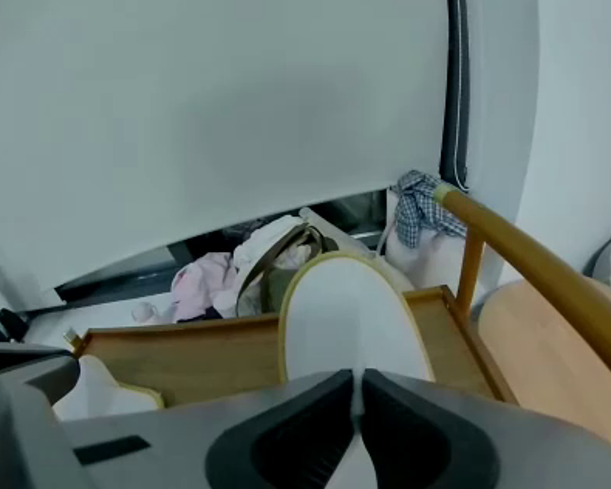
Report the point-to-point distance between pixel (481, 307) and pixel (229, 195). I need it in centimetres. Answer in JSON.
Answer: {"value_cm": 72.7}
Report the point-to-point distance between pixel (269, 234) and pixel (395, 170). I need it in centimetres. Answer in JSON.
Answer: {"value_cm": 39.4}
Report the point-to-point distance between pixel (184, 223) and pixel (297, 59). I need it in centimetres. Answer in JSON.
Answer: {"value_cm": 53.5}
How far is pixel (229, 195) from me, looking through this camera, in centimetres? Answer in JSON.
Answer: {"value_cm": 65.9}
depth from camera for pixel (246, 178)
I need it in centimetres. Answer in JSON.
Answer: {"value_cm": 63.4}
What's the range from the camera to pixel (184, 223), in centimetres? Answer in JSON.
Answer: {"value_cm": 70.0}
